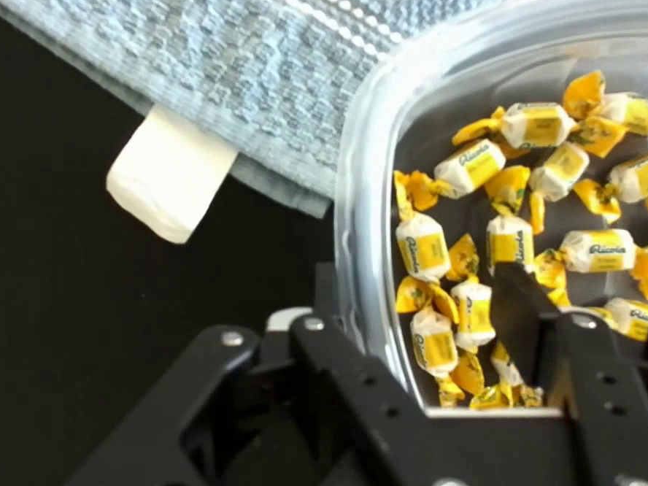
Guess how far the spot at pixel column 572, row 413 is from the lens.
A. 2.0 centimeters B. 4.3 centimeters C. 9.2 centimeters
-> C. 9.2 centimeters
Can you tell how far the spot at pixel column 629, row 196 is from the camera?
A. 20.7 centimeters B. 89.5 centimeters C. 43.0 centimeters
-> A. 20.7 centimeters
Which sits in front relative to the camera, the spot at pixel column 461, row 195 or the spot at pixel column 204, row 422?
A. the spot at pixel column 204, row 422 B. the spot at pixel column 461, row 195
-> A. the spot at pixel column 204, row 422
Which would the camera see as farther away: the spot at pixel column 41, row 389 or the spot at pixel column 519, row 445?
A. the spot at pixel column 41, row 389 B. the spot at pixel column 519, row 445
-> A. the spot at pixel column 41, row 389
What distance separates the spot at pixel column 146, row 211 from the camera?
A. 58.4 centimeters B. 40.6 centimeters C. 19.7 centimeters D. 28.3 centimeters
-> C. 19.7 centimeters
